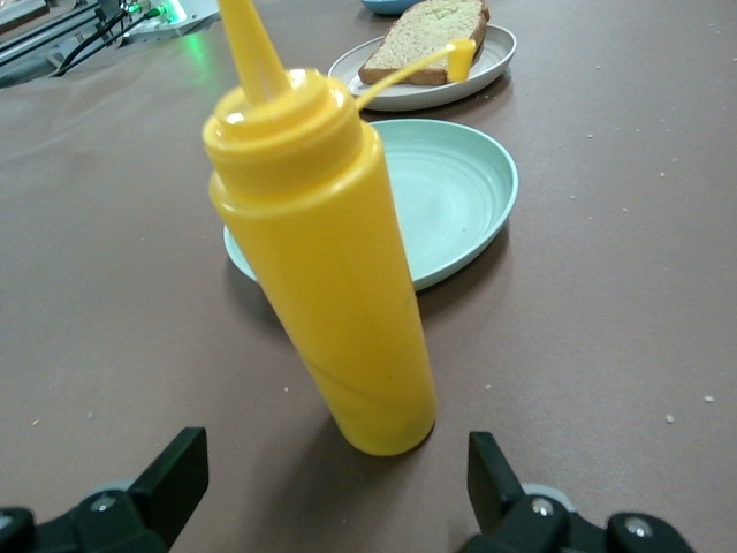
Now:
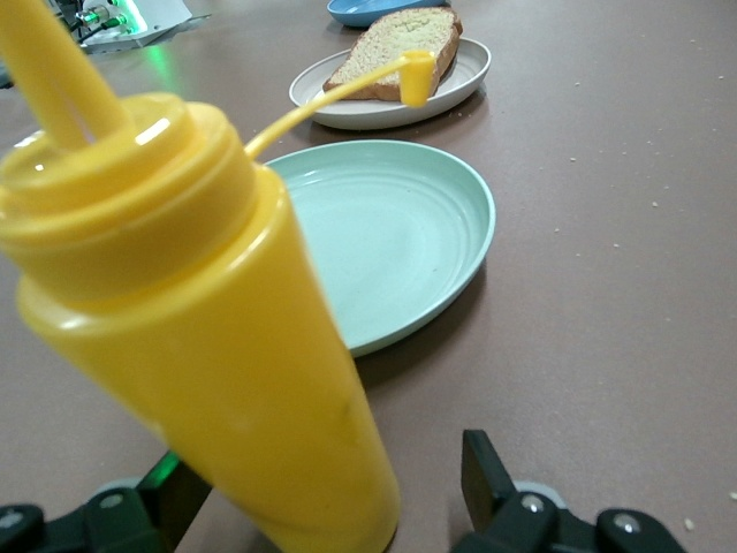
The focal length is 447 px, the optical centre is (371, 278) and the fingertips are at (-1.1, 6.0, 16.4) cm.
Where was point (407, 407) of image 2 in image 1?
[441, 338]
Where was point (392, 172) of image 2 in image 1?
[425, 148]
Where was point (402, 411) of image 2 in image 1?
[437, 341]
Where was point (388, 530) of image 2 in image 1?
[429, 422]
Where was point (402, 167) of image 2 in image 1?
[436, 143]
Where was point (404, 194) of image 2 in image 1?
[436, 167]
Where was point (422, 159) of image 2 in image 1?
[454, 136]
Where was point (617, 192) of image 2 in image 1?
[629, 165]
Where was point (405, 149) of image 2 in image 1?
[440, 127]
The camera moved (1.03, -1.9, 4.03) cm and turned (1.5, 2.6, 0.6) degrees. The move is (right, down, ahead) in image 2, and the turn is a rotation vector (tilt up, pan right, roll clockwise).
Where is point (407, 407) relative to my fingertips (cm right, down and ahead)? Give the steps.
Match in image 1: (441, 338)
Lens distortion: small
Without the rotation = (441, 338) rotated by (-1.5, -2.6, -0.6) degrees = (421, 349)
Parallax in y = 349 - 407 = -58 px
Pixels from centre = 349 - 278 = 71 px
Depth = (focal length * move down - pixels from centre * move ahead) / parallax = (447 * (-1.9) - 71 * 4.03) / (-58) = (-849.3 - 286.13) / (-58) = -1135.43 / (-58) = 19.6 cm
Right of the camera = (x - centre x) * depth / focal length = (407 - 371) * 19.6 / 447 = 1.6 cm
Down from the camera = (y - centre y) * depth / focal length = (407 - 278) * 19.6 / 447 = 5.7 cm
Offset = (right, down, depth) - fingertips = (1.6, 5.7, 19.6) - (-1.1, 6.0, 16.4) = (2.7, -0.3, 3.2) cm
If I closed now, would that point be between the fingertips? no
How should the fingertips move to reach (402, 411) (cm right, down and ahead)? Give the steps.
Match in image 1: (437, 341)
Lens distortion: small
Without the rotation = (437, 341) rotated by (-1.5, -2.6, -0.6) degrees = (417, 352)
Parallax in y = 352 - 411 = -59 px
Pixels from centre = 352 - 278 = 74 px
Depth = (focal length * move down - pixels from centre * move ahead) / parallax = (447 * (-1.9) - 74 * 4.03) / (-59) = (-849.3 - 298.22) / (-59) = -1147.52 / (-59) = 19.4 cm
Right of the camera = (x - centre x) * depth / focal length = (402 - 371) * 19.4 / 447 = 1.3 cm
Down from the camera = (y - centre y) * depth / focal length = (411 - 278) * 19.4 / 447 = 5.8 cm
Offset = (right, down, depth) - fingertips = (1.3, 5.8, 19.4) - (-1.1, 6.0, 16.4) = (2.4, -0.2, 3.0) cm
If I closed now, would that point be between the fingertips? no
